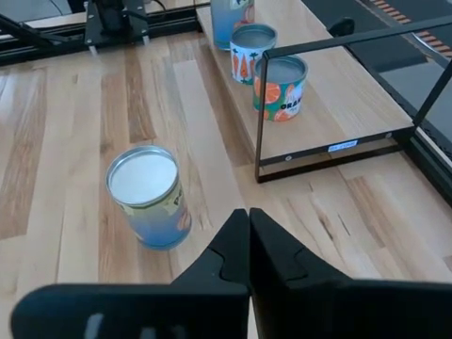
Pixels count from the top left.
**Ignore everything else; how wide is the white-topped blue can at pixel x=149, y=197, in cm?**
About 6.0 centimetres

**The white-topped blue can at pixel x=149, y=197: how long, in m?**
About 0.116 metres

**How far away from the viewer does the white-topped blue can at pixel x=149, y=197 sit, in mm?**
About 271 millimetres

